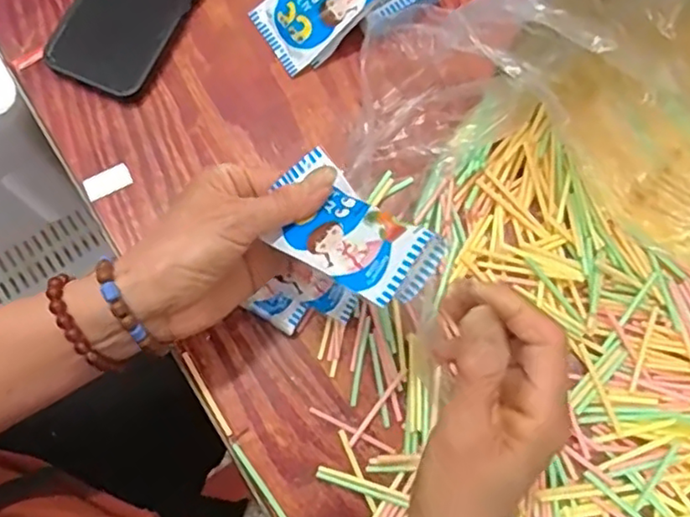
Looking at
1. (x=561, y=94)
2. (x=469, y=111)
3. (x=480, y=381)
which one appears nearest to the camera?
(x=480, y=381)

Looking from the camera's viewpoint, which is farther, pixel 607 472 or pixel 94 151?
pixel 94 151

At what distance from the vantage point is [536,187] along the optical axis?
17.53 inches

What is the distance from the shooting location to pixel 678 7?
0.285 meters

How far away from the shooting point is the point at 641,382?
1.369ft

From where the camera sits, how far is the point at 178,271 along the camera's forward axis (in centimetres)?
31.1

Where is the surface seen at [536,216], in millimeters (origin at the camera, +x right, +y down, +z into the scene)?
(137, -30, 452)

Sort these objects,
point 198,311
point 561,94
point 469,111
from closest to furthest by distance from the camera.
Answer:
1. point 198,311
2. point 561,94
3. point 469,111

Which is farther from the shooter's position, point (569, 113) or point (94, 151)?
point (94, 151)

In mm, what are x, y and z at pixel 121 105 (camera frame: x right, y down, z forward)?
(-166, -113, 455)

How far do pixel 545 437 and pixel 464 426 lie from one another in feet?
0.124

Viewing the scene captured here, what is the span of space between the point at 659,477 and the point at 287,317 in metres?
0.253

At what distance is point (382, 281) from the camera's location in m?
0.295

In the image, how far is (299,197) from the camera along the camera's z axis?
0.326m

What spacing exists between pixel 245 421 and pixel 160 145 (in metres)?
0.207

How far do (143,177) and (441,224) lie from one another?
0.216 metres

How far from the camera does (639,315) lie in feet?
1.411

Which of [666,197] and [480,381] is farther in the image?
[666,197]

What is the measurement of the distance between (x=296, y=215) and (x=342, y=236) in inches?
1.22

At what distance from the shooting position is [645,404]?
0.412 meters

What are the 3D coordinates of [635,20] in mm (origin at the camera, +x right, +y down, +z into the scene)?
(139, -114, 304)

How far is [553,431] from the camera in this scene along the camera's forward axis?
28.5 cm

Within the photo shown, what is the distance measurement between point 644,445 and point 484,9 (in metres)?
0.290
